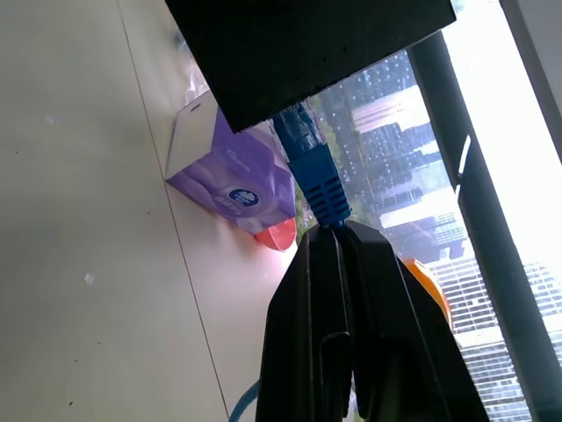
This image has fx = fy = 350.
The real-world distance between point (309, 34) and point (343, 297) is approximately 2.1 in.
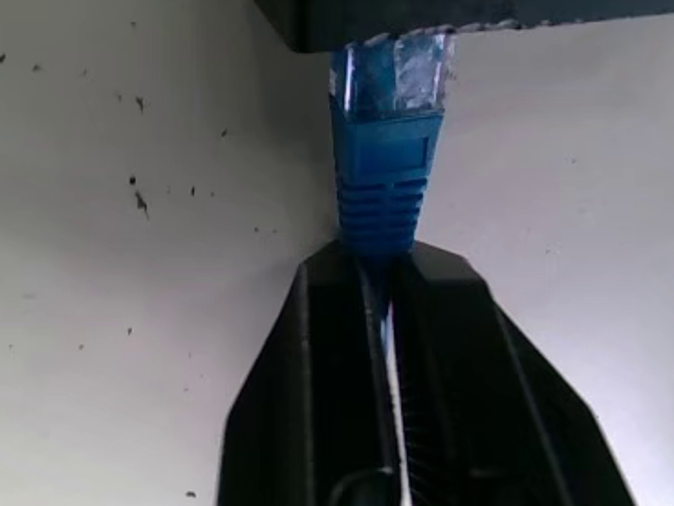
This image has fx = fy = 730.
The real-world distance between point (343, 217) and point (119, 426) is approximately 2.2 in.
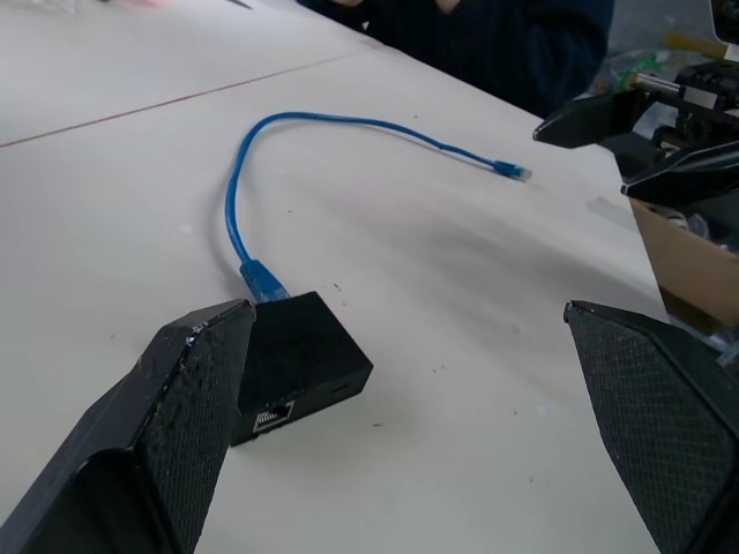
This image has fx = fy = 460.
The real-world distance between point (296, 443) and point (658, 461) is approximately 4.1 in.
